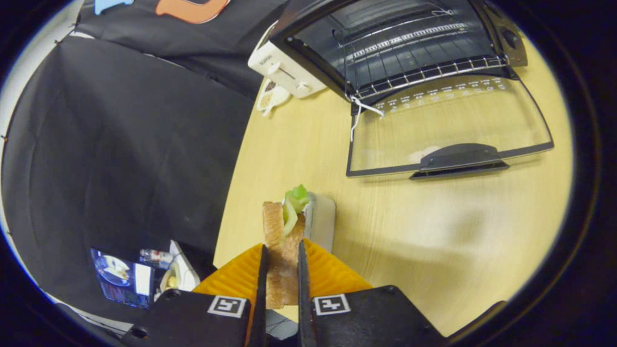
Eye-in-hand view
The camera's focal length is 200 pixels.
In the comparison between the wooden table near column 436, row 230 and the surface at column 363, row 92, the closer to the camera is the wooden table near column 436, row 230.
